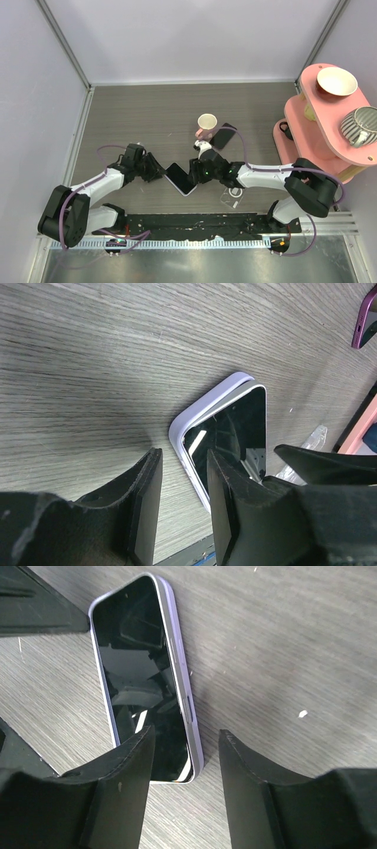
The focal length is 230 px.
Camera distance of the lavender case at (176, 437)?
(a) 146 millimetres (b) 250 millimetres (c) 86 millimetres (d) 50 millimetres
a
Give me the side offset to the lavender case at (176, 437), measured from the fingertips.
Left: 5 millimetres
